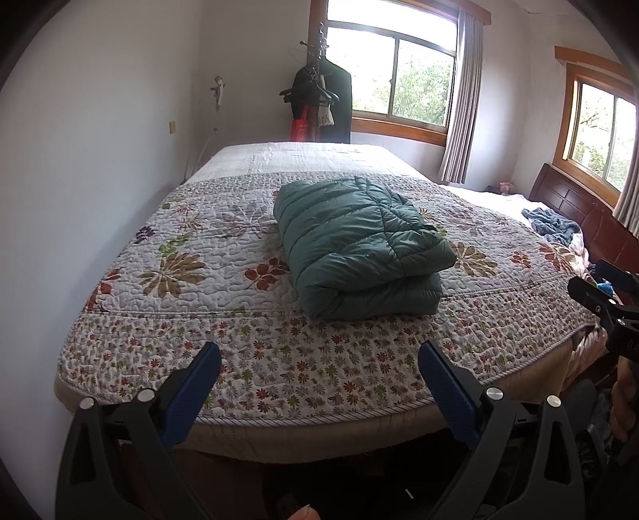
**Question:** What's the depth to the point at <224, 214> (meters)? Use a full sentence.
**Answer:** Along the camera's viewing axis, the point at <224, 214> is 0.517 m out.

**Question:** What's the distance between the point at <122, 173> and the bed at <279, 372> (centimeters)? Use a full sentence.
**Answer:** The point at <122, 173> and the bed at <279, 372> sit about 138.6 cm from each other.

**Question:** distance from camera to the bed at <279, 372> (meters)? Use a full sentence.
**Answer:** The bed at <279, 372> sits 0.244 m from the camera.

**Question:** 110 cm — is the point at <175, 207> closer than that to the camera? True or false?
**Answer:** true

